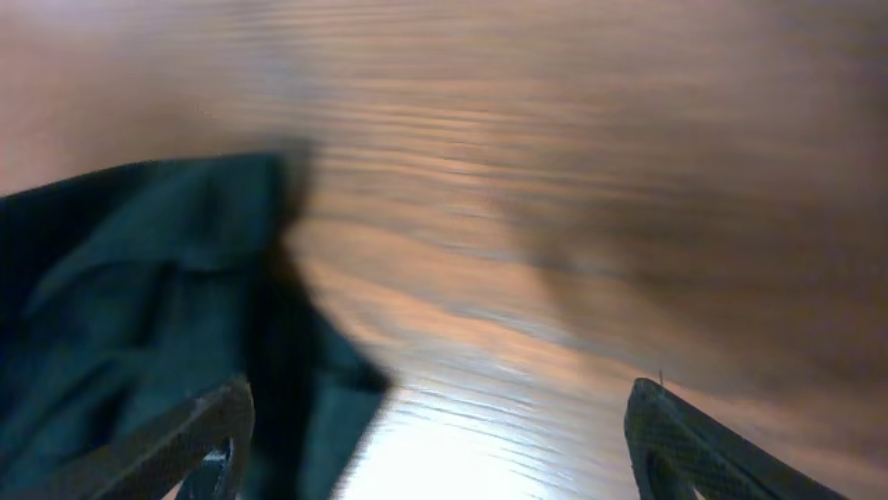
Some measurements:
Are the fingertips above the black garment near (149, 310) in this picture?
No.
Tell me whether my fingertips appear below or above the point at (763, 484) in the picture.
The fingertips appear above the point at (763, 484) in the picture.
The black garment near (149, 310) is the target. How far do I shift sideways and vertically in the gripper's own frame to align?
Move 148 mm to the left and 52 mm down.
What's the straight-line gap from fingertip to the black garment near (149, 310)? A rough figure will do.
It's 198 mm.
